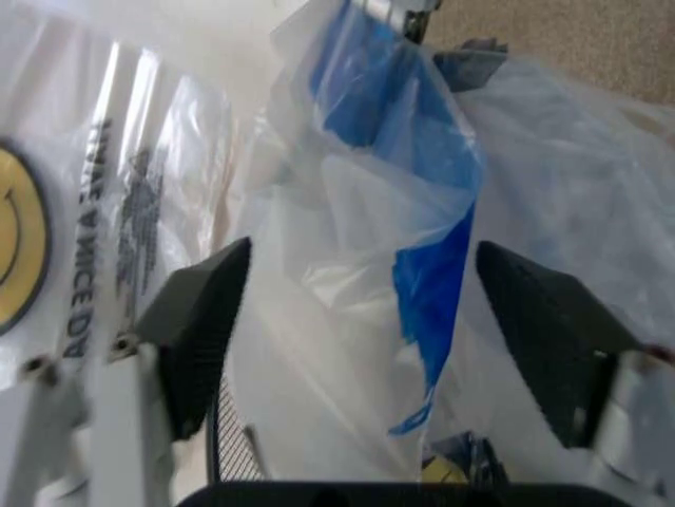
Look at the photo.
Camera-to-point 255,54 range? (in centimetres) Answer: 48.0
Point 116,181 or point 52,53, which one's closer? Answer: point 52,53
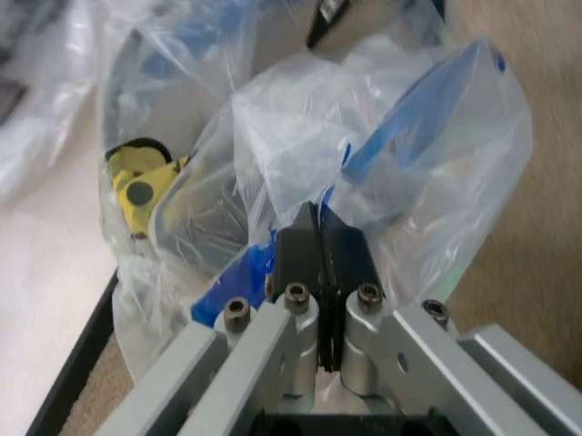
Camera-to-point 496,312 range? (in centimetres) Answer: 36.8
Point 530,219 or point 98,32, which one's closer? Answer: point 98,32
